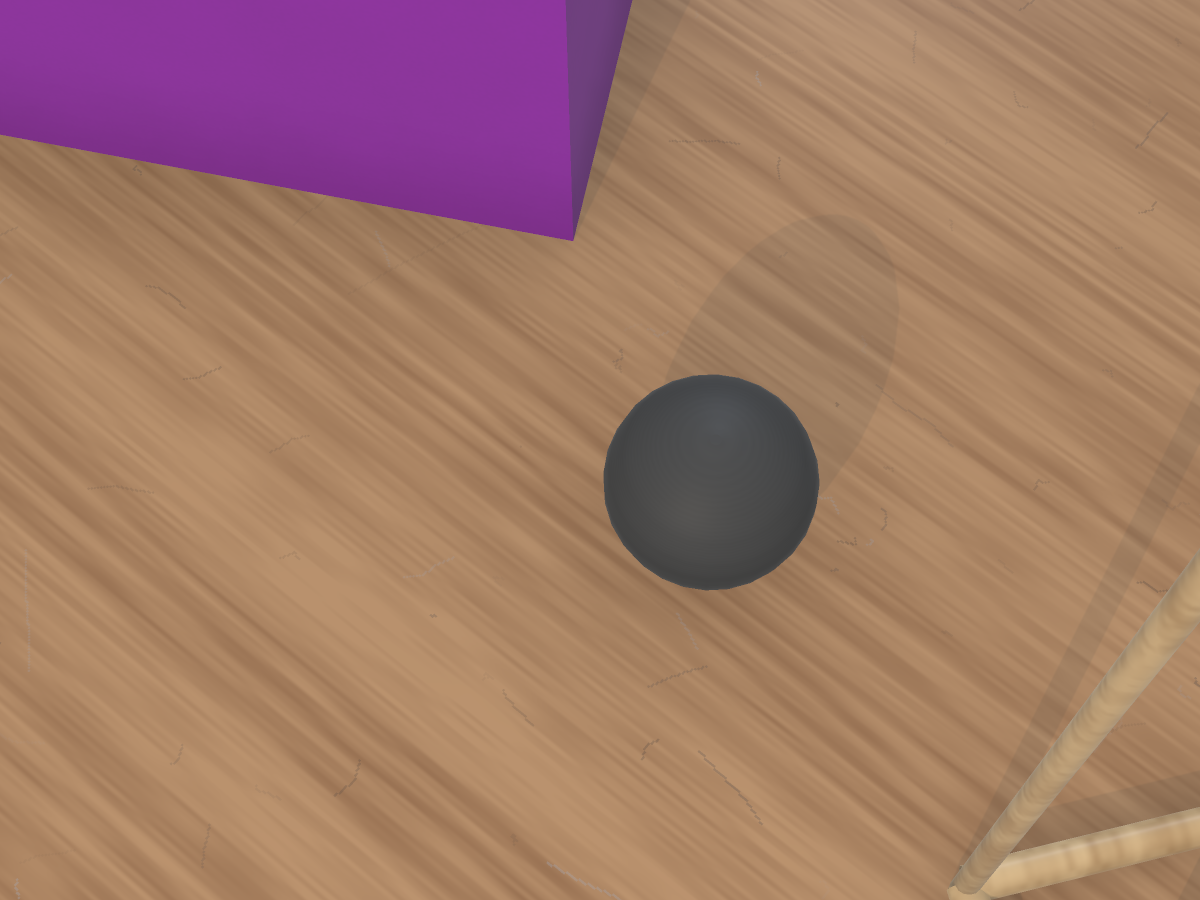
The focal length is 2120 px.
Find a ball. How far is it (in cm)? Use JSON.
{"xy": [711, 482], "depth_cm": 37.3}
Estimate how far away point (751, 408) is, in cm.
37.9
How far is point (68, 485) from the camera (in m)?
0.414
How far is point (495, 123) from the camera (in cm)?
39.8
